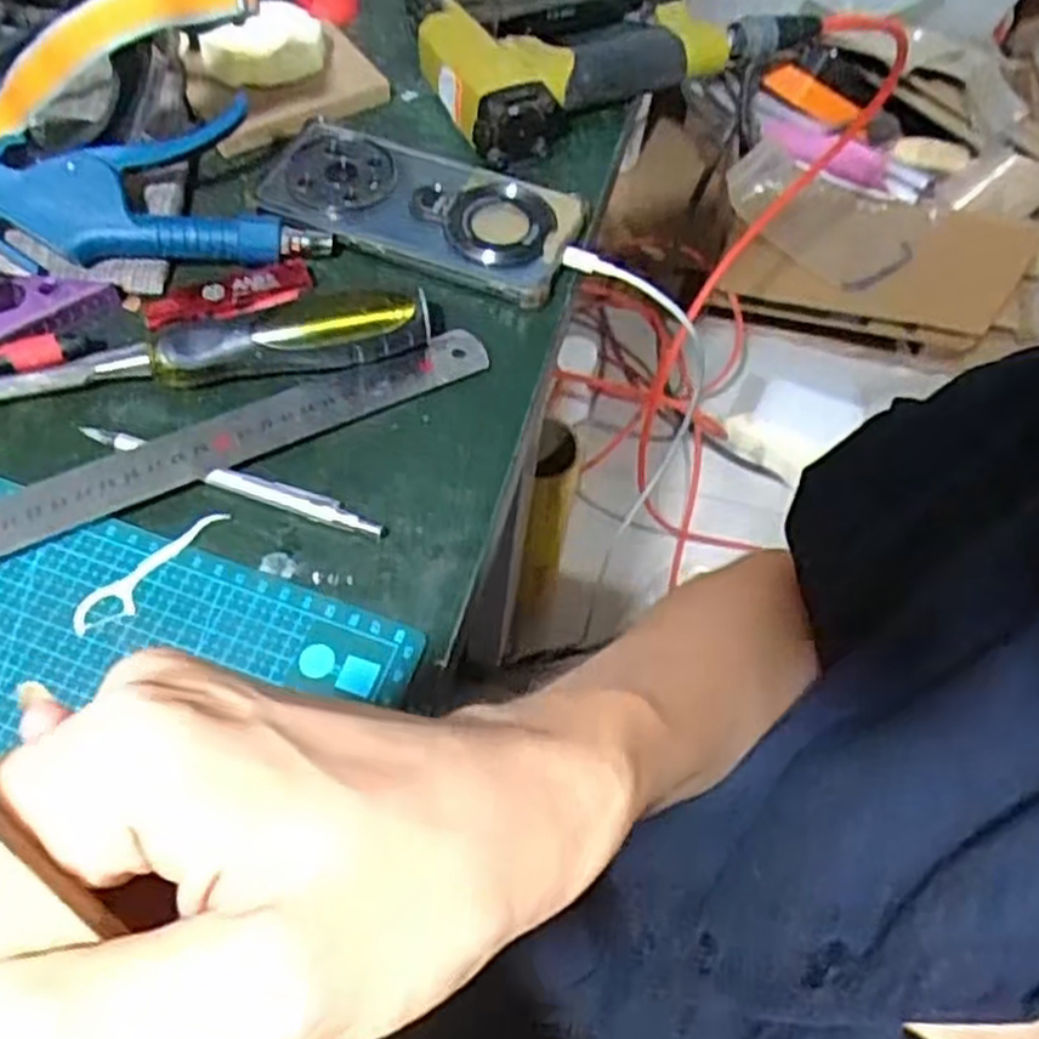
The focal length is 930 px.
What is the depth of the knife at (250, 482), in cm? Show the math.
Edges: (82, 433), (384, 529)
Physical size parallel to the image plane ≈ 13.6 cm
Size in the image = √((384 - 82)² + (529 - 433)²) = 317 px
Distance = focal length × physical size / size in the image = 930 × 13.6 / 317 = 39.9 cm
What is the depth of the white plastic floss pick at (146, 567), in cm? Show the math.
Edges: (71, 625), (229, 518)
Physical size parallel to the image plane ≈ 7.7 cm
Size in the image = √((229 - 71)² + (625 - 518)²) = 191 px
Distance = focal length × physical size / size in the image = 930 × 7.7 / 191 = 37.5 cm
